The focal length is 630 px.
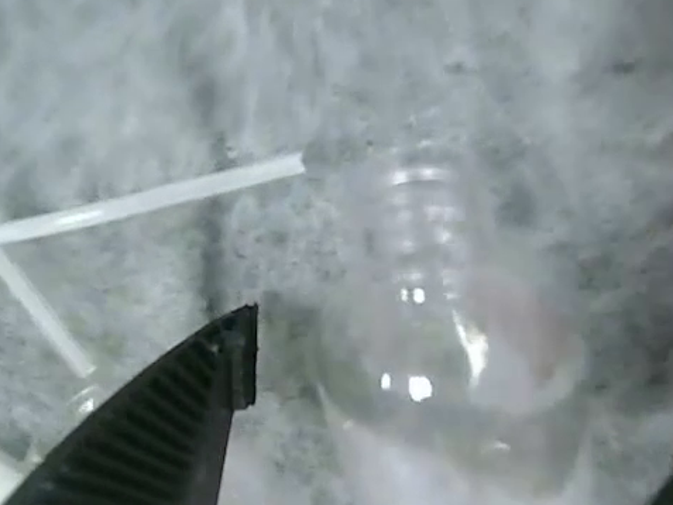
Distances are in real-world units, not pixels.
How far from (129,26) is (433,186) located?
5.7cm

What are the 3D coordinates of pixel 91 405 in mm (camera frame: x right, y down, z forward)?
(-55, 34, 143)

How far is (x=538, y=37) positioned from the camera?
9.7 cm

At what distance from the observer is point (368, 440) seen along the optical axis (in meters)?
0.14

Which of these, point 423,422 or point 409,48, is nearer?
point 409,48

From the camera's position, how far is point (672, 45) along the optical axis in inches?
3.78

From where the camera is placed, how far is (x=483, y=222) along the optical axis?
0.371ft

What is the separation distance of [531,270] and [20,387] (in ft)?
0.37

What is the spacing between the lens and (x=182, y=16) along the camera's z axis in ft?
0.33

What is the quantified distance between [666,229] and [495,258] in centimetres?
2.9

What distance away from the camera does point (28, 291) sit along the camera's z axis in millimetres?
129

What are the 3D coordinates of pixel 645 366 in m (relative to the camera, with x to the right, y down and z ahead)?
(0.060, 0.022, 0.126)

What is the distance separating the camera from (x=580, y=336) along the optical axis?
4.87 inches

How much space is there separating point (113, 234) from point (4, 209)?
21mm

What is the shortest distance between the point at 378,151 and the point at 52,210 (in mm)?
62

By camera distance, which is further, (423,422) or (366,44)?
(423,422)

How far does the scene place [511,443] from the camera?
0.14 m

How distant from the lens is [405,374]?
13.2 centimetres

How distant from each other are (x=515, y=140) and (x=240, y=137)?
0.05 meters

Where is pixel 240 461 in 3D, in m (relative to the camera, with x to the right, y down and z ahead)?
(-0.022, 0.049, 0.149)
